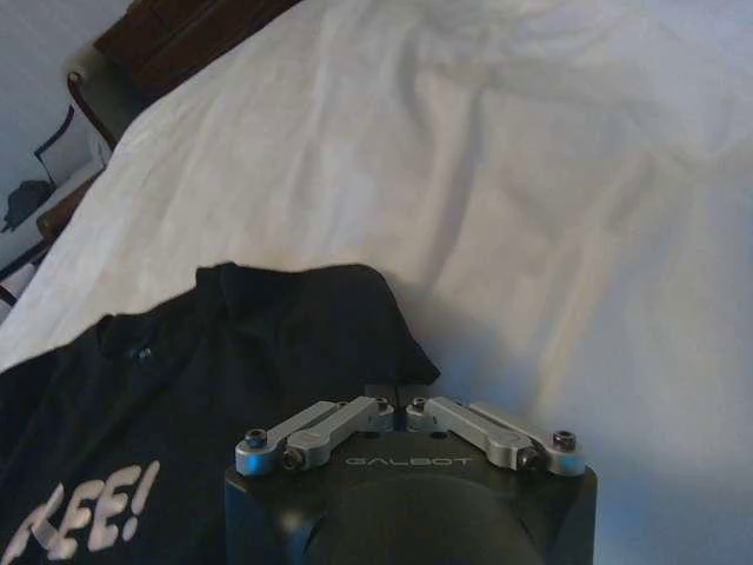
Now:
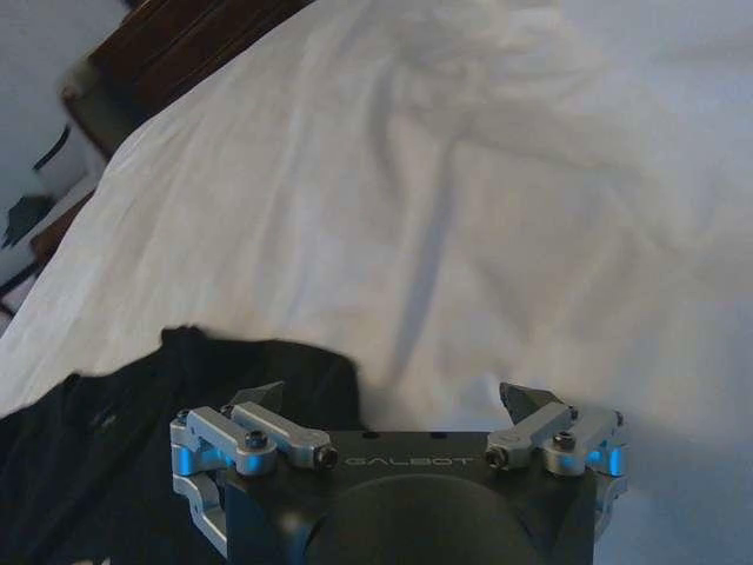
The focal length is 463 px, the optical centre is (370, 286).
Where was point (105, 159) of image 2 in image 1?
[109, 143]
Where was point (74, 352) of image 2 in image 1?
[102, 301]
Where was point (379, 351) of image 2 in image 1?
[416, 266]
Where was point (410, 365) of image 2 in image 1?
[447, 273]
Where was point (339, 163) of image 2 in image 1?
[367, 115]
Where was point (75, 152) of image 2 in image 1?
[78, 137]
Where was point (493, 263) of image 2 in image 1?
[522, 186]
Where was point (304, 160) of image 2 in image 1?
[331, 117]
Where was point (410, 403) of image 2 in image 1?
[448, 302]
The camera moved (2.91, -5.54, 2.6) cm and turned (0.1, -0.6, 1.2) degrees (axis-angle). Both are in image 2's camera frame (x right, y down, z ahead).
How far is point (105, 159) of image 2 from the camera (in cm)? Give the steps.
Same point in image 1: (109, 143)
Lens distortion: small
With the camera's turn undone = (109, 143) rotated by (-0.1, 0.6, -1.2) degrees = (113, 150)
Disparity in y = 150 - 159 = -9 px, too small to triangulate
Depth: about 260.5 cm
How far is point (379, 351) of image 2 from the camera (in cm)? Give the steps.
Same point in image 1: (416, 266)
Lens distortion: small
With the camera's turn undone = (416, 266) rotated by (-0.1, 0.6, -1.2) degrees = (420, 266)
Disparity in y = 266 - 351 = -85 px
Pixels from centre = 266 - 286 = -20 px
Depth = (focal length * move down - pixels from centre * move ahead) / disparity = (463 * (-5.54) - (-20) * 2.6) / (-85) = (-2565.02 - (-52)) / (-85) = -2513.02 / (-85) = 29.6 cm
